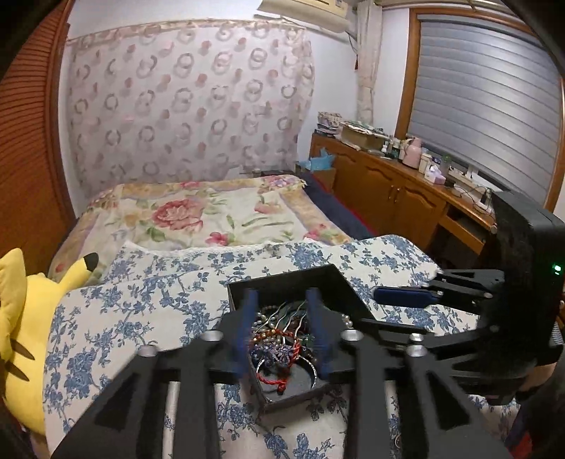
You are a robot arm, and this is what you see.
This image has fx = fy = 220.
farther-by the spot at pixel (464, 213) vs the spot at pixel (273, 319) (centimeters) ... 69.3
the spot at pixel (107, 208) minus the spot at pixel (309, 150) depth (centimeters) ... -135.0
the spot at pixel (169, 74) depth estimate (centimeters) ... 119.9
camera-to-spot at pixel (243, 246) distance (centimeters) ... 77.4
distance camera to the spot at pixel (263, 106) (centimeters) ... 170.4
